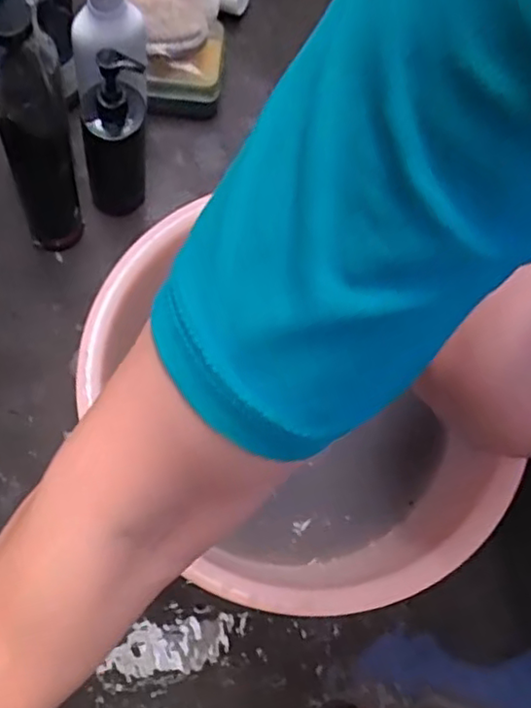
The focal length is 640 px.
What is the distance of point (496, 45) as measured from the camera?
0.482 feet

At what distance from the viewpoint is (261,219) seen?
183mm

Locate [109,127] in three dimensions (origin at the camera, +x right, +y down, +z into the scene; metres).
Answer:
(-0.156, -0.208, 0.642)

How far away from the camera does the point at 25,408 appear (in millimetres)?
658

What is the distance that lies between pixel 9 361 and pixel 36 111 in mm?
251

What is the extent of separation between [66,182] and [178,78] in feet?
0.664

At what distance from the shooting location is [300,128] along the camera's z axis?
0.176m

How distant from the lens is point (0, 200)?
73.9cm

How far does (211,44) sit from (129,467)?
0.697 meters

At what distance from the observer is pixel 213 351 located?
19.1cm

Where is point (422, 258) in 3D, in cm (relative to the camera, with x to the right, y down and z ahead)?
(3.5, -2.1, 17.0)

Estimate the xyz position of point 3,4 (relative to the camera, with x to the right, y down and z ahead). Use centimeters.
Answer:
(-19.4, -24.6, 48.8)

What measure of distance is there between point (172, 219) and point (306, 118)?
458 mm

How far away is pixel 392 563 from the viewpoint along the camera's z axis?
0.543m

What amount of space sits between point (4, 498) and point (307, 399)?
52.1 cm

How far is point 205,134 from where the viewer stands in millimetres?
829

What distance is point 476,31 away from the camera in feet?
0.485
